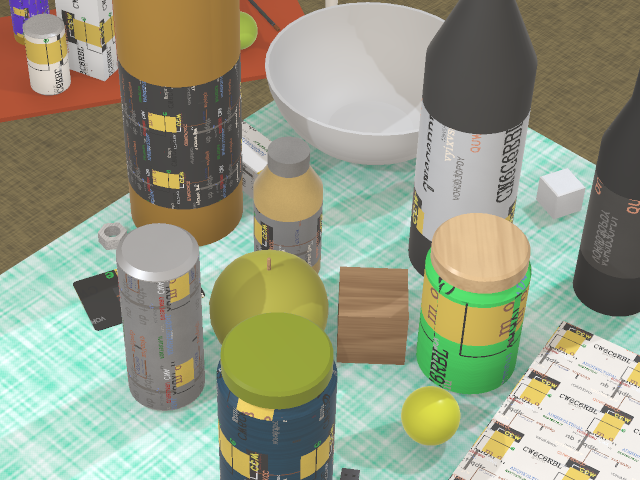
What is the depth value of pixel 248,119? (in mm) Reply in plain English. I'd estimate 1245 mm.
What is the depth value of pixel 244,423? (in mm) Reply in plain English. I'd estimate 854 mm.
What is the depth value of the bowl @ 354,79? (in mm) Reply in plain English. I'd estimate 1267 mm.
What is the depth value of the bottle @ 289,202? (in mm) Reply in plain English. I'd estimate 1046 mm.
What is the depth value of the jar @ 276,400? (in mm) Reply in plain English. I'd estimate 837 mm.
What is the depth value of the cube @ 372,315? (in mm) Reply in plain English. I'd estimate 1018 mm.
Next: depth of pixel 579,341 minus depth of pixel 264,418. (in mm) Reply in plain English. The gap is 188 mm.
